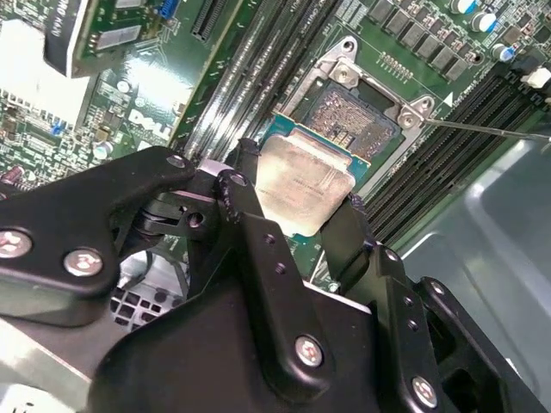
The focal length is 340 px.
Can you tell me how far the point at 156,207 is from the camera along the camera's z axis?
9.7 cm

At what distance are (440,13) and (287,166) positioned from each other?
4.51 inches

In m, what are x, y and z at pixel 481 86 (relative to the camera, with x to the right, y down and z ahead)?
(0.114, -0.065, 0.185)

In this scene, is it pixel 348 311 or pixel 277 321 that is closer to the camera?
pixel 277 321

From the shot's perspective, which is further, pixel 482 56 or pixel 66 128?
pixel 66 128

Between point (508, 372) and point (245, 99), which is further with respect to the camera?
point (245, 99)

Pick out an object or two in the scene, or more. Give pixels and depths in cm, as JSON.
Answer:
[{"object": "thin metal lever rod", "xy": [486, 131], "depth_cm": 19.7}, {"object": "cpu", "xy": [303, 181], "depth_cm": 14.3}]

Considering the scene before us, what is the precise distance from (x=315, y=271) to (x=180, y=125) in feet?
0.507

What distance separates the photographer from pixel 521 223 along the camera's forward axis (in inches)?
7.21

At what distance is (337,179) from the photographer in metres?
0.142

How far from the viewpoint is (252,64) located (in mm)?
181

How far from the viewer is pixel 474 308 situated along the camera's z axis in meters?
0.181

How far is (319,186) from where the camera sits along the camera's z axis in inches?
5.68

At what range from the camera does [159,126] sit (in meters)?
0.204

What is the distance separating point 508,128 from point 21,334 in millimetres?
236

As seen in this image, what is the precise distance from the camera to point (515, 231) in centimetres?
18.4

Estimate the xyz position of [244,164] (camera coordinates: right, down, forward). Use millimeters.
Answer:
(-11, -15, 128)

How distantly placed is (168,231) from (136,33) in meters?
0.101
